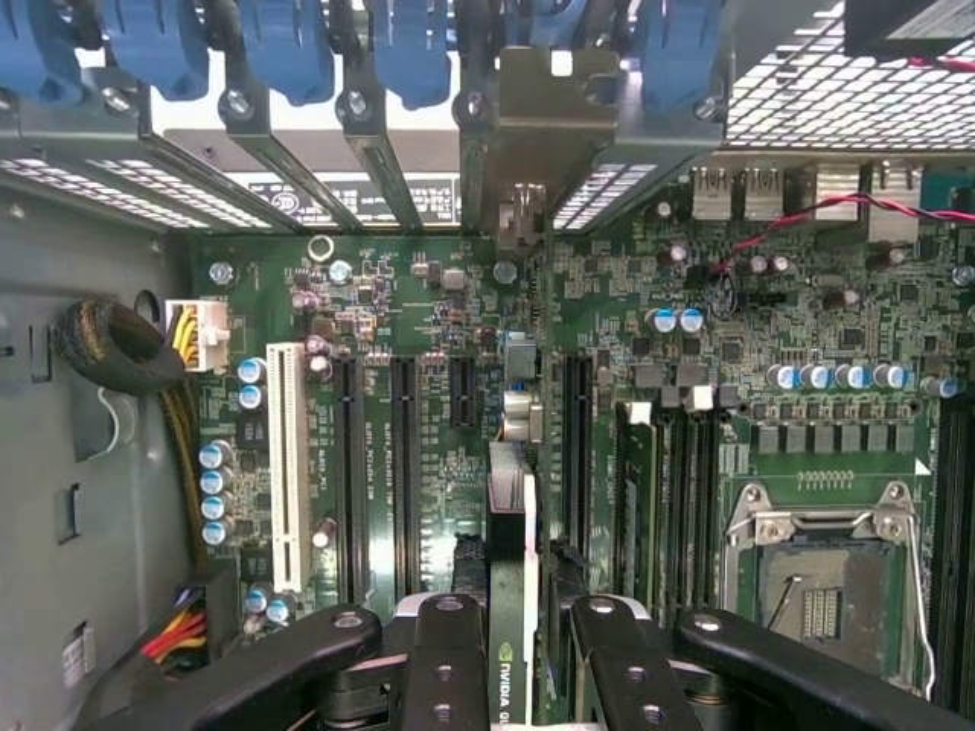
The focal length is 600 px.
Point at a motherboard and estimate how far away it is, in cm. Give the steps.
Location: (722, 419)
Edge pixels: (201, 432), (939, 458)
Apparent span = sqrt((939 - 201)^2 + (458 - 432)^2) = 738 px
Actual span ≈ 27.6 cm
Depth = focal length * actual span / apparent span = 600 * 27.6 / 738 = 22.4 cm
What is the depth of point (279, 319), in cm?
21.3
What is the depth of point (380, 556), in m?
0.22
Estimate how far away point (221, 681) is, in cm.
8.2
